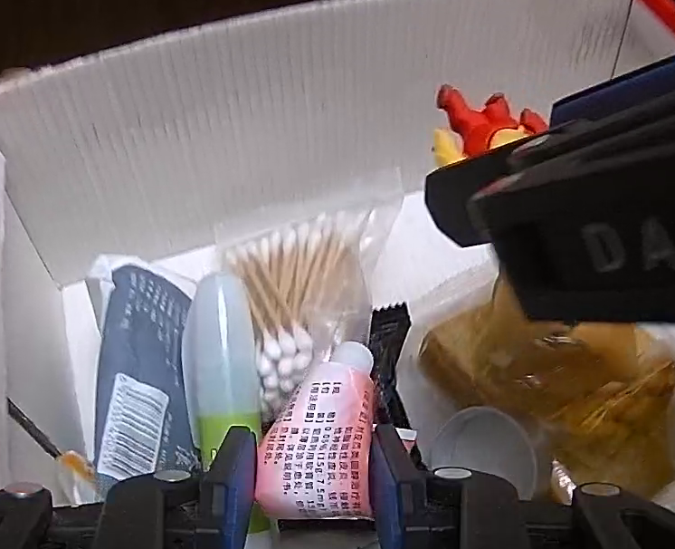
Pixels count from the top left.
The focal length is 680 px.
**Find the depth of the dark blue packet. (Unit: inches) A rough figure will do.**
It's about 8 inches away.

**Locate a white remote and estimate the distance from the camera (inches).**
I can't find the white remote in this picture.

